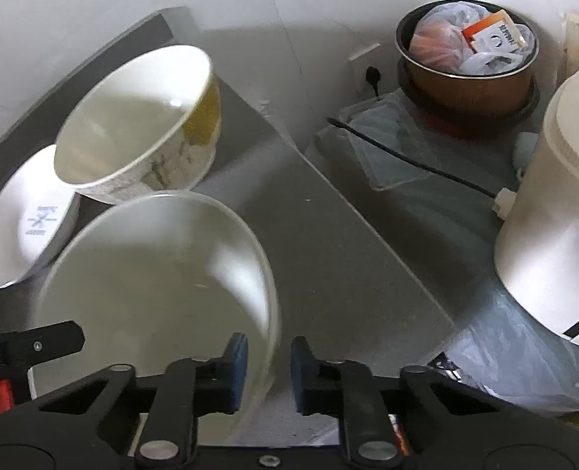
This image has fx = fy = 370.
Q1. How much is the distance from the point at <466, 438> to the point at <131, 87> (millimetres)? Roughly is fine.
A1. 370 mm

Q2. From the camera, how far is the point at <352, 426> (millimetres)? Roughly is fine.
A2. 62 mm

Q3. For this image, determine the depth of the point at <55, 317>. I need it in millimetres. Roughly is fine.
A3. 191 mm

Q4. Compute the depth of the point at <466, 438> in camera coordinates. I need it in millimetres. Roughly is fine.
A4. 54 mm

Q5. What distance is the point at <475, 398> from the camera at (millimetres)? Roughly is fine.
A5. 69 mm

Q6. distance the point at <55, 317> and the point at <373, 55>
I need it in millimetres. Roughly is fine.
A6. 765 mm

